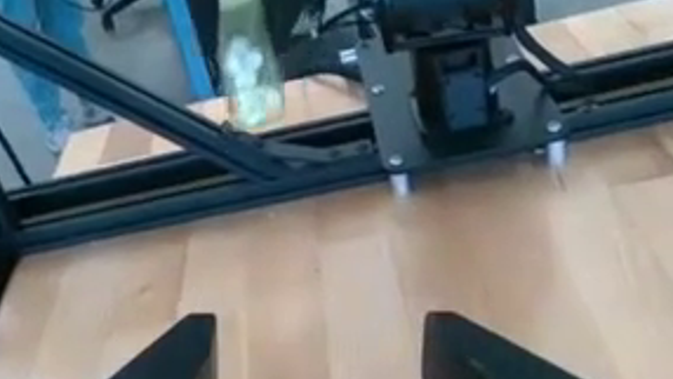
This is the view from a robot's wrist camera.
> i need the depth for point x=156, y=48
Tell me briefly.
About 286.9 centimeters from the camera.
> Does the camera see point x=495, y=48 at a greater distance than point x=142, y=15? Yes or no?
no
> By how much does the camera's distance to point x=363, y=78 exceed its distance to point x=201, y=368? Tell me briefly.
53.5 centimeters, approximately.
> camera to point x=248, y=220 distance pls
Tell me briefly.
Somewhere near 55.0 centimeters.
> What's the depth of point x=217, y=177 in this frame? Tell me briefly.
Looks like 57.1 centimeters.
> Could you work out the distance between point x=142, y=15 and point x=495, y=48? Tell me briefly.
Roughly 291.9 centimeters in a straight line.
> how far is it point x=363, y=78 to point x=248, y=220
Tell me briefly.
Estimated: 15.5 centimeters.
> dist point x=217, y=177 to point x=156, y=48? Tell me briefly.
About 243.3 centimeters apart.
